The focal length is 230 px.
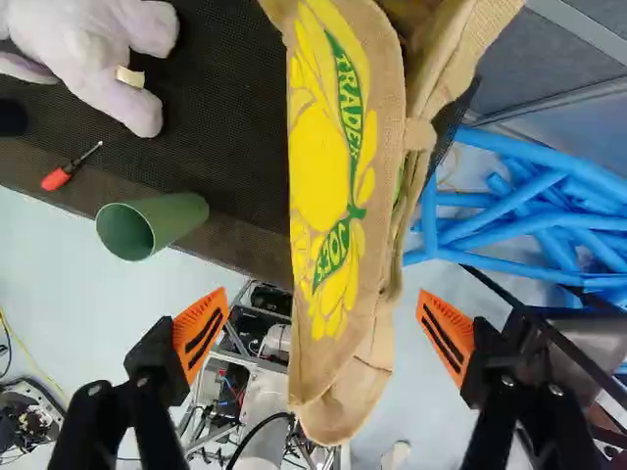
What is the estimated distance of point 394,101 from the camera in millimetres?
152

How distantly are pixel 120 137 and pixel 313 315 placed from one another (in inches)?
19.50

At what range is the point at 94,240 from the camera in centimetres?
121.7

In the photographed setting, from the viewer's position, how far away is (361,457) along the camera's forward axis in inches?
65.35

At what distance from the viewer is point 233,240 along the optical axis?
19.60 inches

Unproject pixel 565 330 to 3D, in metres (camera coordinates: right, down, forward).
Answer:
(0.828, 0.294, 0.774)

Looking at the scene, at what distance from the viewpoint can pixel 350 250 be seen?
255mm

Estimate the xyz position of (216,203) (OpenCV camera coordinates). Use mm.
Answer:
(-214, -83, 472)

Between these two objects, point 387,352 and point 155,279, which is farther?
point 155,279

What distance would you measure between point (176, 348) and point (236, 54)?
45.7cm

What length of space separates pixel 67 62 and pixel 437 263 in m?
1.324

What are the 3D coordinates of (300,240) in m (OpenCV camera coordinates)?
(-0.038, -0.006, 0.401)

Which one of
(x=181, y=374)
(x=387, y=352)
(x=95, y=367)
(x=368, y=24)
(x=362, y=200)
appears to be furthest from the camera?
(x=95, y=367)

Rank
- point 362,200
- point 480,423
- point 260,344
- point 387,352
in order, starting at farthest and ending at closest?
1. point 260,344
2. point 387,352
3. point 362,200
4. point 480,423

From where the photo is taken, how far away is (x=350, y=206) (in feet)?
0.814

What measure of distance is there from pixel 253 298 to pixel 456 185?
1.034 metres

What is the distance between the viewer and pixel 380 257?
19.0cm

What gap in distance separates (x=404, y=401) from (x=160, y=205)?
1734 mm

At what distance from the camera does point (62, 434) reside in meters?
0.084

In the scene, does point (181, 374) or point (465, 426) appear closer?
point (181, 374)

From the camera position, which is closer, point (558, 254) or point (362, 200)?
point (362, 200)

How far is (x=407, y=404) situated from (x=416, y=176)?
173.1cm

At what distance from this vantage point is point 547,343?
0.696 meters
